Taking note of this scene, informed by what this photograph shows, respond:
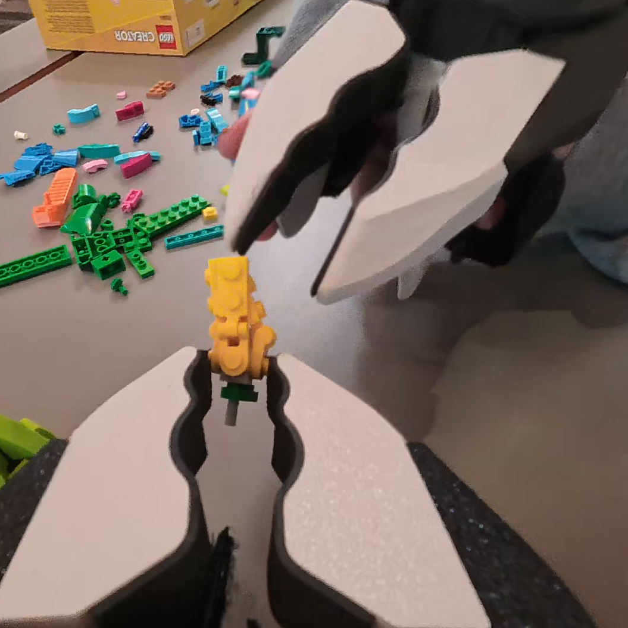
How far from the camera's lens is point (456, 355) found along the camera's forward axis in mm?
223

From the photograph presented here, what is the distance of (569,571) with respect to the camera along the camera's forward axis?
0.508 ft

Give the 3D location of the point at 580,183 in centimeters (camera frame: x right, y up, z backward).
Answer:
(10.2, 4.7, -22.5)

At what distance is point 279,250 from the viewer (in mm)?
281

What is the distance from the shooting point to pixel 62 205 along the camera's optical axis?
1.013 ft

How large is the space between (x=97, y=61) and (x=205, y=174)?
29.3 cm

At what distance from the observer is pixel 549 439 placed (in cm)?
19.2

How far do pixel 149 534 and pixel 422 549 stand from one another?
0.138ft

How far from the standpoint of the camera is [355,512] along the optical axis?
0.08 meters

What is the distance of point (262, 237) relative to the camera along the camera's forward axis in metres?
0.20

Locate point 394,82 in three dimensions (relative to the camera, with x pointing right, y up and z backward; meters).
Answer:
(0.021, 0.067, -0.167)

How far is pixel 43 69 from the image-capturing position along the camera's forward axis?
0.52 meters

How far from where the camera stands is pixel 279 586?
0.07 metres

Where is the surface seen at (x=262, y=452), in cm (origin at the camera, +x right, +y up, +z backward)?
(-2.2, -5.7, -18.3)
